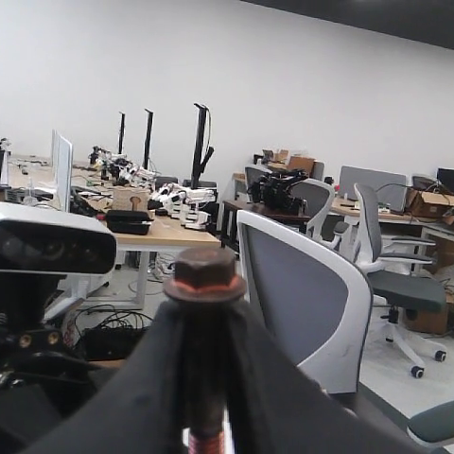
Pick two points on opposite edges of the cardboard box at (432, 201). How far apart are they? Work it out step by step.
True span ≈ 19.7 cm
Edges: (430, 218), (434, 193)
Apparent span = √((434 − 430)² + (218 − 193)²) = 25 px
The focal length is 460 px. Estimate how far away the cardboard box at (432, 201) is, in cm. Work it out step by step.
Depth = focal length × true span / apparent span = 460 × 19.7 / 25 = 362.5 cm
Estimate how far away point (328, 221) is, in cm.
357.1
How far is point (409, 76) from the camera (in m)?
5.618
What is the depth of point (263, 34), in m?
5.026
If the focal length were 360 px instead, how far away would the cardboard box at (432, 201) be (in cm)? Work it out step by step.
Depth = focal length × true span / apparent span = 360 × 19.7 / 25 = 283.7 cm
